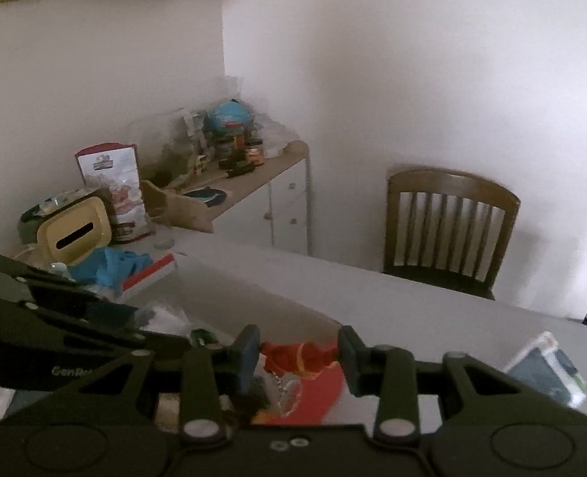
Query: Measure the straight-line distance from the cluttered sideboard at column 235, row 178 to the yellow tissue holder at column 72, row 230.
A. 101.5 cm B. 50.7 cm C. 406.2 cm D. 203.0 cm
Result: B
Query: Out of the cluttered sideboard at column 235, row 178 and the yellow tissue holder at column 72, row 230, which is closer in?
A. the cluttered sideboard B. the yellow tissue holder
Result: B
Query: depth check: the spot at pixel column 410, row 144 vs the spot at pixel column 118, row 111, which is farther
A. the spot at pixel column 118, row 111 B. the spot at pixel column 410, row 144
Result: B
